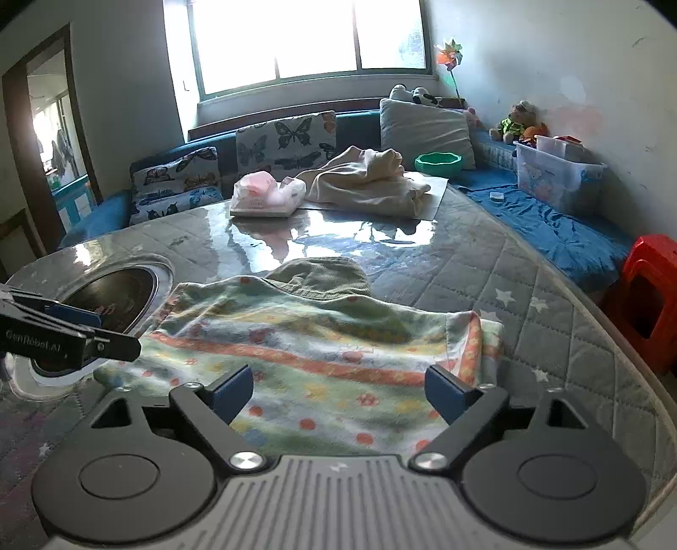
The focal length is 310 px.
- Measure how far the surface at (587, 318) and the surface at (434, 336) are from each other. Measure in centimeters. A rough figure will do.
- 17 centimeters.
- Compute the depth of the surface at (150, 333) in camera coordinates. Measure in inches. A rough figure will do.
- 10 inches.
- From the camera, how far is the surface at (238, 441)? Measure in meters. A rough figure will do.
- 0.06 meters.
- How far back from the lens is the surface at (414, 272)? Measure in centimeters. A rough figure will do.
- 33 centimeters.
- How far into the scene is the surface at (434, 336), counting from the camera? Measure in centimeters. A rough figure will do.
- 23 centimeters.
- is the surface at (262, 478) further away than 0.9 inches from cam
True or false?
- True.
